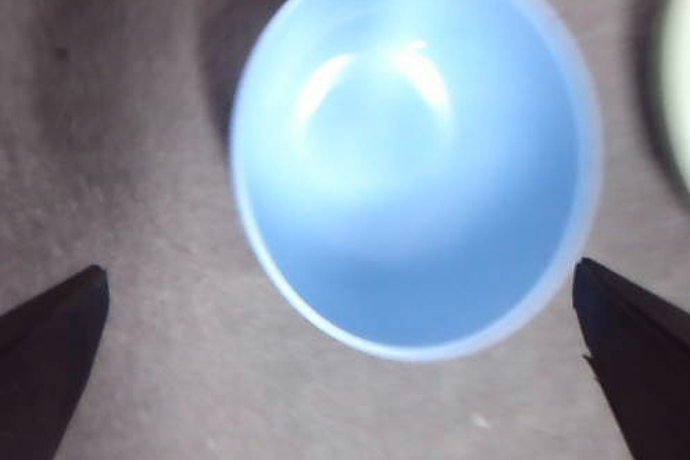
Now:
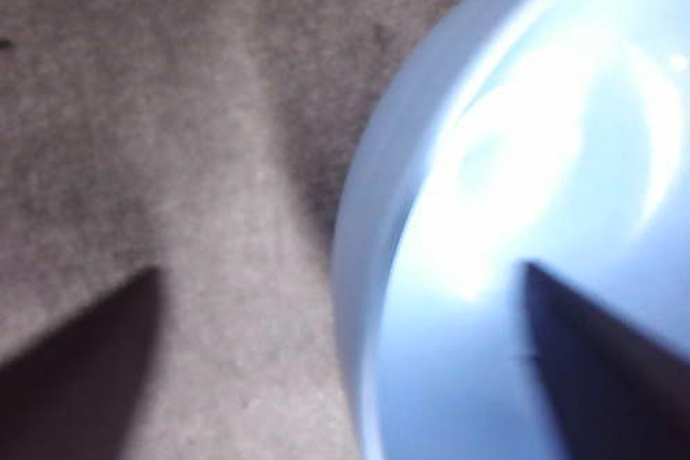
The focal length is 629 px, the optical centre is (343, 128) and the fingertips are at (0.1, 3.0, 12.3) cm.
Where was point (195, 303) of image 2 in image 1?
[164, 207]
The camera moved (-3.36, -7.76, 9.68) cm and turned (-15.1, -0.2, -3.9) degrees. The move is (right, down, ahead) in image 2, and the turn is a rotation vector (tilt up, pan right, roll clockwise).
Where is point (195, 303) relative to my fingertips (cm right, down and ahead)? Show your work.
In image 1: (164, 207)
Lens distortion: small
Without the rotation = (164, 207) rotated by (15.1, 0.2, 3.9) degrees = (166, 28)
Parallax in y = 28 - 303 = -275 px
Pixels from centre = 28 - 128 = -100 px
Depth = (focal length * move down - pixels from centre * move ahead) / parallax = (629 * (-7.76) - (-100) * 9.68) / (-275) = (-4881.04 - (-968)) / (-275) = -3913.04 / (-275) = 14.2 cm
Right of the camera = (x - centre x) * depth / focal length = (195 - 343) * 14.2 / 629 = -3.3 cm
Down from the camera = (y - centre y) * depth / focal length = (303 - 128) * 14.2 / 629 = 4.0 cm
From the fingertips = (right, down, depth) - fingertips = (-3.3, 4.0, 14.2) - (0.1, 3.0, 12.3) = (-3.4, 1.0, 1.9) cm
Between the fingers? maybe
